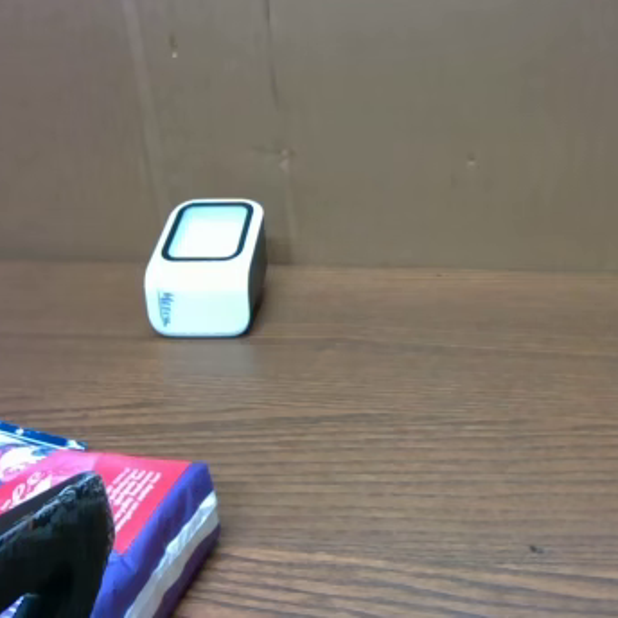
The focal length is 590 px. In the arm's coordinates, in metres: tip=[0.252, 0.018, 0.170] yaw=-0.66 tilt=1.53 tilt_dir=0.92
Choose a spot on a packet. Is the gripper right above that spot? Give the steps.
Packet: pixel (141, 491)
Where the gripper would land: below the image
Gap right in the image ≈ -0.117 m
Gap up in the image ≈ 0.128 m
Image right, in the arm's axes = (cos(yaw), sin(yaw)) = (cos(-0.66), sin(-0.66)) = (0.790, -0.613)
Image up, in the arm's axes = (-sin(yaw), cos(yaw)) = (0.613, 0.790)
Move = gap right × image right + gap up × image up = -0.117 × (0.790, -0.613) + 0.128 × (0.613, 0.790) = (-0.014, 0.173) m
Goal = tip + move = (0.252, 0.018) + (-0.014, 0.173) = (0.238, 0.191) m
Length of the move = √((-0.014)² + 0.173²) = 0.174 m
Lined up (within 0.02 m)? 0.174 ≥ 0.02, so no
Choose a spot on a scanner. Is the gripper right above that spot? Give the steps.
Scanner: pixel (207, 266)
Where the gripper would land: below the image
Gap right in the image ≈ -0.158 m
Gap up in the image ≈ 0.378 m
Image right, in the arm's axes = (cos(yaw), sin(yaw)) = (cos(-0.66), sin(-0.66)) = (0.790, -0.613)
Image up, in the arm's axes = (-sin(yaw), cos(yaw)) = (0.613, 0.790)
Move = gap right × image right + gap up × image up = -0.158 × (0.790, -0.613) + 0.378 × (0.613, 0.790) = (0.107, 0.395) m
Goal = tip + move = (0.252, 0.018) + (0.107, 0.395) = (0.359, 0.413) m
Length of the move = √(0.107² + 0.395²) = 0.409 m
Lined up (within 0.02 m)? 0.409 ≥ 0.02, so no
